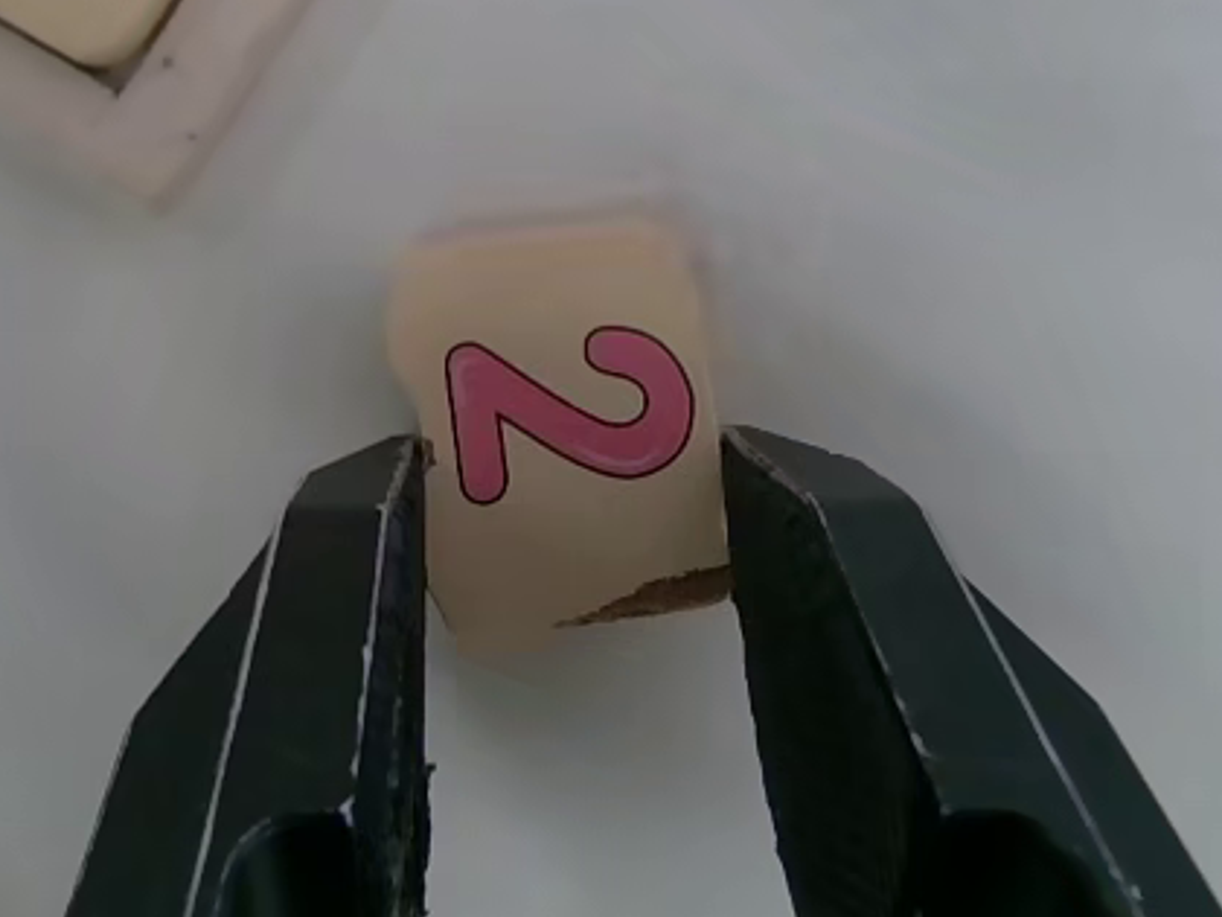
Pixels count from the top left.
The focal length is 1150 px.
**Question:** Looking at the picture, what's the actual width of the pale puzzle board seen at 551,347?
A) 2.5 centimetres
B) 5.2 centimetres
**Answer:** A) 2.5 centimetres

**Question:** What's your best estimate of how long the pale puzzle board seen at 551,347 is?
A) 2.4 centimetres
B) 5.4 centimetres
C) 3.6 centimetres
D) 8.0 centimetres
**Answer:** C) 3.6 centimetres

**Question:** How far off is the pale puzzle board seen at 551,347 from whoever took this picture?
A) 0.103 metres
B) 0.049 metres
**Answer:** A) 0.103 metres

